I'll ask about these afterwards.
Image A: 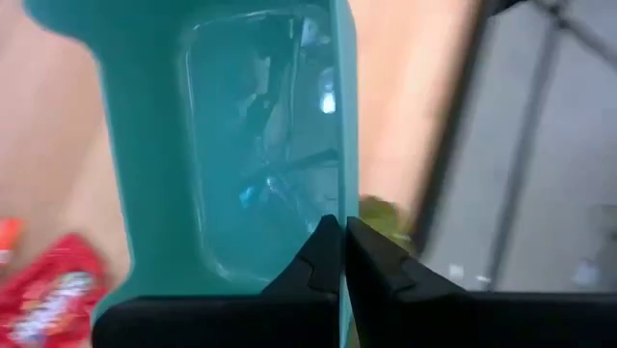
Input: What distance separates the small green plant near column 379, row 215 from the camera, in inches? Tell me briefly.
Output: Looks like 9.4 inches.
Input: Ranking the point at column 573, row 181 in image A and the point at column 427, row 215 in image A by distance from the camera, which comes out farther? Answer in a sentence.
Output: The point at column 573, row 181 in image A is the more distant one.
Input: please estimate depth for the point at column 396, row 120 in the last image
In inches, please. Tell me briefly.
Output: Depth: 13.3 inches.
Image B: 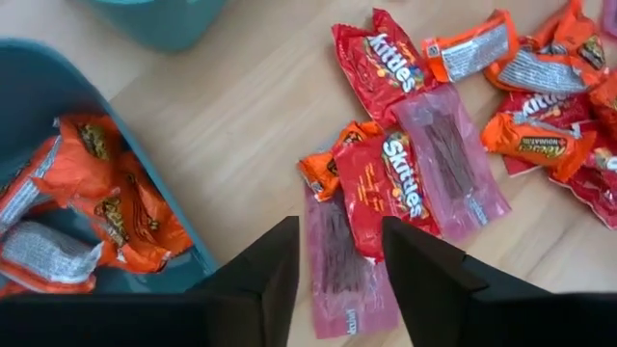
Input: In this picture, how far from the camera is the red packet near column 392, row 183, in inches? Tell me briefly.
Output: Close to 8.5 inches.
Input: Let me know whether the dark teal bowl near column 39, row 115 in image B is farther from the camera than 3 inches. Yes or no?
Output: yes
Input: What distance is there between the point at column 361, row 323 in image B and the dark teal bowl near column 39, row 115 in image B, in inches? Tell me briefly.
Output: Somewhere around 9.4 inches.
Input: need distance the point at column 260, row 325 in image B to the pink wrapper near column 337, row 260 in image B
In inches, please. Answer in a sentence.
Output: The distance is about 6.2 inches.
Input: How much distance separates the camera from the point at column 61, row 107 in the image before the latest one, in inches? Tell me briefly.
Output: Maybe 9.4 inches.
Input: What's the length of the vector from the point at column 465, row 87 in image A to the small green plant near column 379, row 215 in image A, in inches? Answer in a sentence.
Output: The distance is about 8.5 inches.
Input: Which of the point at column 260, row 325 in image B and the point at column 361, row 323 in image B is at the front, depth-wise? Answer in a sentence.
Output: It's the point at column 260, row 325 in image B.
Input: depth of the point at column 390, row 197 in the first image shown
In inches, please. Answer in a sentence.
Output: I'd say 13.0 inches.
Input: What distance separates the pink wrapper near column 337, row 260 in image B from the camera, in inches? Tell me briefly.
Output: Approximately 8.5 inches.
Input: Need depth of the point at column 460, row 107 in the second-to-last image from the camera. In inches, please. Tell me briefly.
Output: 13.9 inches from the camera.
